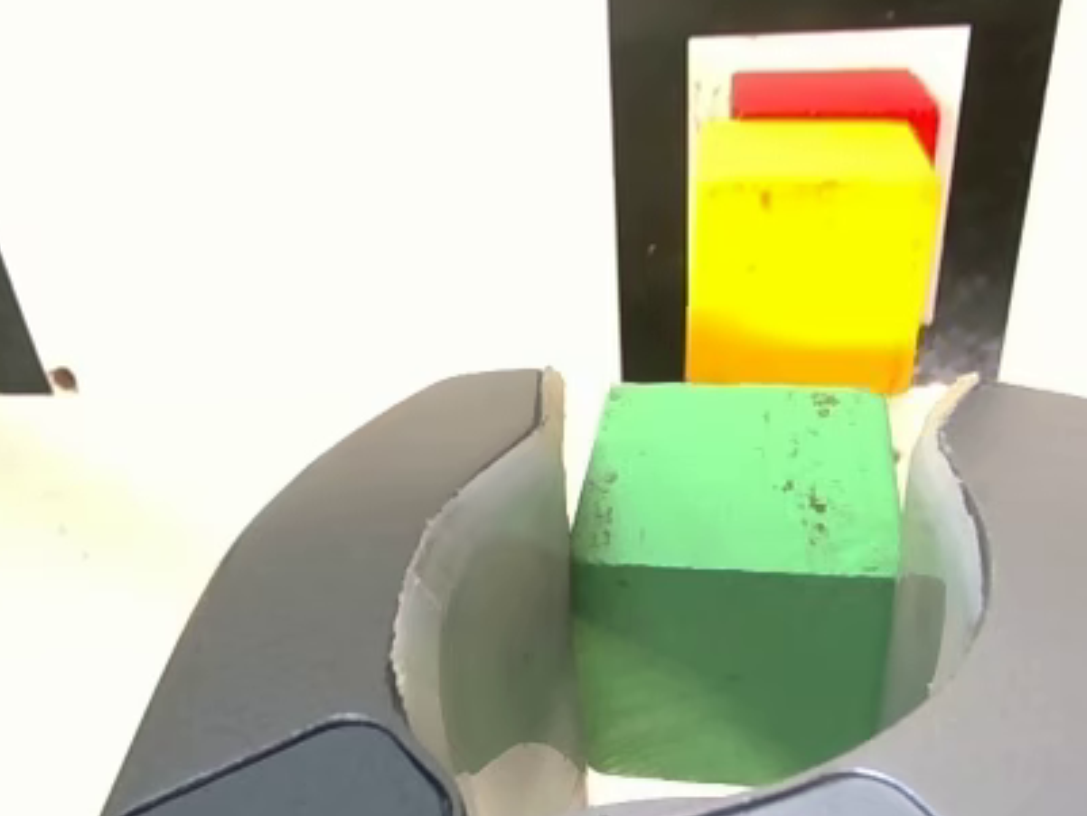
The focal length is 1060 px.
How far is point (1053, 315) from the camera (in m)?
0.263
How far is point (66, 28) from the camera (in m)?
0.256
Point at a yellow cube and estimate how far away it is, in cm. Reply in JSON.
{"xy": [811, 256], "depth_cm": 17.7}
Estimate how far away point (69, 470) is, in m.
0.328
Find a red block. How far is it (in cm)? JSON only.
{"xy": [852, 93], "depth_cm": 21.8}
